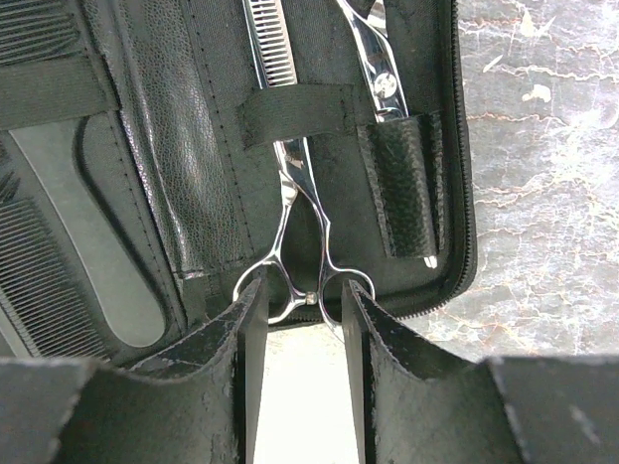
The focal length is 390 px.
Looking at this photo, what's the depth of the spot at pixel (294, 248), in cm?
Its depth is about 15.9 cm.
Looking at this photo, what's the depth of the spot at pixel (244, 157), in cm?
Its depth is about 15.2 cm.
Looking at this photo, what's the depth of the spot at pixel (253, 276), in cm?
Its depth is about 16.1 cm.
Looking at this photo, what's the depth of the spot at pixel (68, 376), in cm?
Its depth is about 3.3 cm.
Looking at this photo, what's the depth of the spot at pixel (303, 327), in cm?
Its depth is about 17.2 cm.
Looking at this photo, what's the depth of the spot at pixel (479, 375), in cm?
Its depth is about 3.8 cm.
